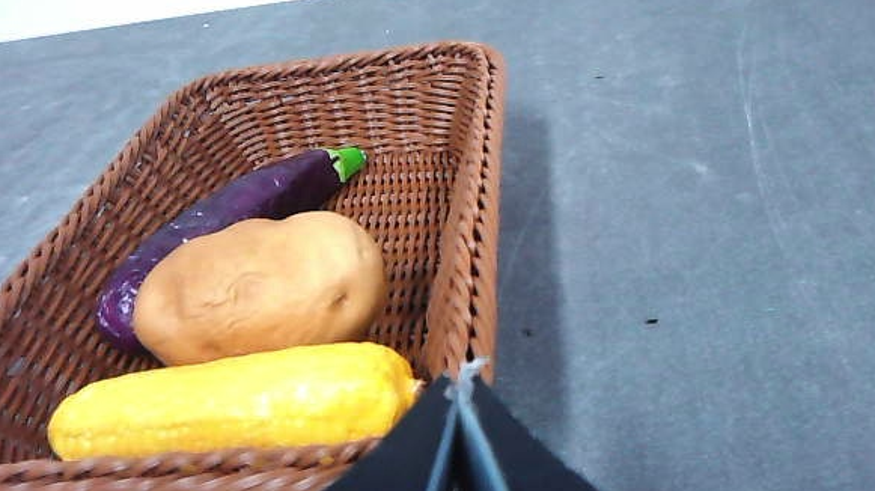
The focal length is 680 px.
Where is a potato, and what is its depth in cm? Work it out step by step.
Pixel: (262, 285)
Edges: (137, 303), (382, 268)
Size in pixels = √((382 − 137)² + (303 − 268)²) = 247 px
Real size ≈ 8.9 cm
Depth = focal length × real size ÷ size in pixels = 680 × 8.9 ÷ 247 = 24.5 cm
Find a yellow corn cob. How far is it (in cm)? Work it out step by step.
Pixel: (323, 393)
Edges: (53, 414), (416, 386)
Size in pixels = √((416 − 53)² + (414 − 386)²) = 364 px
Real size ≈ 12.6 cm
Depth = focal length × real size ÷ size in pixels = 680 × 12.6 ÷ 364 = 23.5 cm
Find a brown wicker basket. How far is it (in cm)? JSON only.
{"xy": [419, 107], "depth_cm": 40.0}
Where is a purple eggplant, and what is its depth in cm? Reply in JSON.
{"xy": [295, 184], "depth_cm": 33.9}
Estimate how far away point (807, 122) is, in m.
0.386
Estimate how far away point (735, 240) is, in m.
0.319
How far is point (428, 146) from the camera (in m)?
0.406
